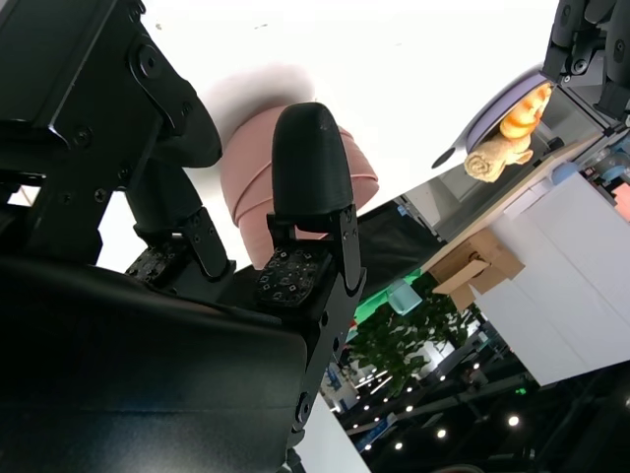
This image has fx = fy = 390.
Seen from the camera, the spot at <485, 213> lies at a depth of 1819 mm.
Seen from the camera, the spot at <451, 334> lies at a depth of 3667 mm.
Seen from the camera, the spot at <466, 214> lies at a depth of 1908 mm.
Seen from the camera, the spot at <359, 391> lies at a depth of 3850 mm.
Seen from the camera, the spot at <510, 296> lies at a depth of 2218 mm.
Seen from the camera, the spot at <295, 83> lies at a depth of 312 mm.
